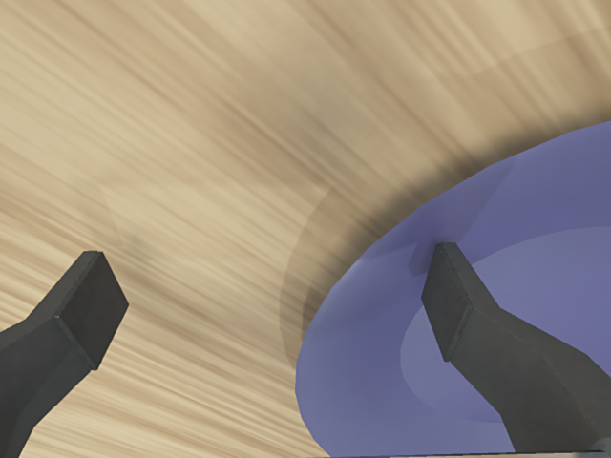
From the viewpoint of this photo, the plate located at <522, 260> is 123 millimeters away.
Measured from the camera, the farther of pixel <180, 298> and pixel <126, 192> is pixel <180, 298>.
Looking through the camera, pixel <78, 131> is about 103 millimeters away.
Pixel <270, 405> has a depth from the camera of 180 millimeters.
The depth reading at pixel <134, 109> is 100 millimeters.
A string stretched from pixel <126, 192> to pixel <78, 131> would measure 22 millimeters.
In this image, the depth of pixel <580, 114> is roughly 100 millimeters.
